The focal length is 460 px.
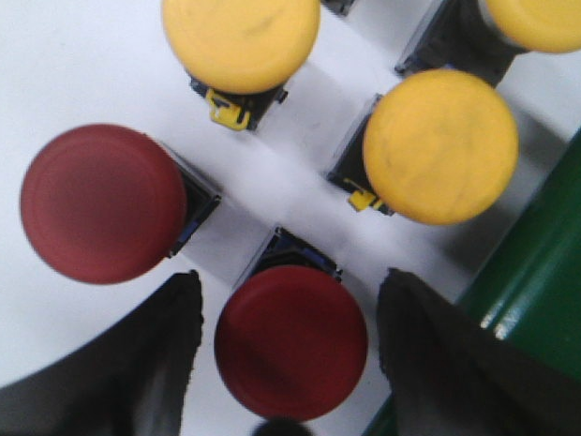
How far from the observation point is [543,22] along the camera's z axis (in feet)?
0.36

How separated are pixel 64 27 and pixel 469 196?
161mm

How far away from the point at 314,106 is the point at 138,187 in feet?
0.32

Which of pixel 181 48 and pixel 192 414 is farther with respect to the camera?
pixel 192 414

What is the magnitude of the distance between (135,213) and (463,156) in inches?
3.17

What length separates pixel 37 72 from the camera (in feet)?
0.58

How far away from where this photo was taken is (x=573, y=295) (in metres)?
0.13

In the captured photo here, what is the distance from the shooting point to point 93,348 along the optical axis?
81 millimetres

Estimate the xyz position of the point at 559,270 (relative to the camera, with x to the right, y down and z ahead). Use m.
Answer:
(0.073, 0.014, 0.126)

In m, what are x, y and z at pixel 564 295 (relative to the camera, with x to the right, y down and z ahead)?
(0.077, 0.022, 0.131)

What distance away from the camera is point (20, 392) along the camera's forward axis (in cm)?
6.7

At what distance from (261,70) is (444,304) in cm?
6.8

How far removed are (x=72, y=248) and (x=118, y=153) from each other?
25 millimetres

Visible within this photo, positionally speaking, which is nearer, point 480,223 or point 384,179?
point 384,179

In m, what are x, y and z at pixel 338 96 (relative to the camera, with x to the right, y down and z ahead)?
(0.020, -0.049, 0.185)

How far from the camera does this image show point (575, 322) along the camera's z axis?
0.14 metres

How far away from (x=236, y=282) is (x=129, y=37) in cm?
10.6

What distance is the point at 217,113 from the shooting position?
0.488 ft

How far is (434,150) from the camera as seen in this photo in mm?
112

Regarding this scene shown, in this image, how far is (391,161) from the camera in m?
0.11
